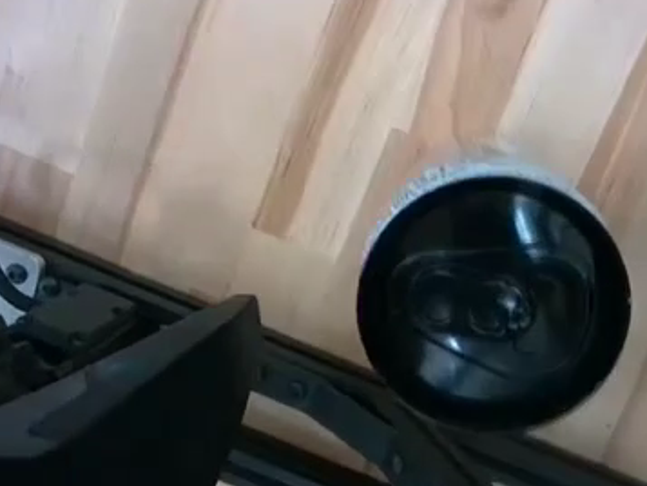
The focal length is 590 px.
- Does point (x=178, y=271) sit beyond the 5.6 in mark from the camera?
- yes
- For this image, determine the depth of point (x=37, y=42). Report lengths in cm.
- The camera is 28.7 cm from point (x=37, y=42).
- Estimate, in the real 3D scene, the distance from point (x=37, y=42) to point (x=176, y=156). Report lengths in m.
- approx 0.080 m
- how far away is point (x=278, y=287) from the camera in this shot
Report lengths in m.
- Somewhere near 0.291 m.
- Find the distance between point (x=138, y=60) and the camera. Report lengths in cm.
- Looks like 27.9 cm.
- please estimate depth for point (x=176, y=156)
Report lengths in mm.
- That's 286 mm.
